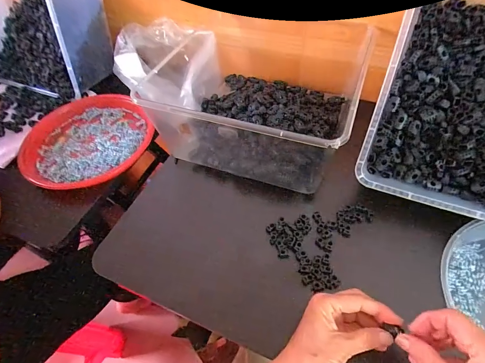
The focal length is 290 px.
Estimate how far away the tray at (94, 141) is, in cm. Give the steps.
Opposite edges: (22, 175), (145, 113)
Actual size ≈ 26.7 cm
Size in the image = √((145 - 22)² + (175 - 113)²) = 138 px
Distance from the camera = focal length × actual size / size in the image = 290 × 26.7 / 138 = 56.1 cm
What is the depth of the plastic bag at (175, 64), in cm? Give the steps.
Opposite edges: (113, 67), (219, 67)
Actual size ≈ 22.0 cm
Size in the image = 219 - 113 = 106 px
Distance from the camera = focal length × actual size / size in the image = 290 × 22.0 / 106 = 60.2 cm
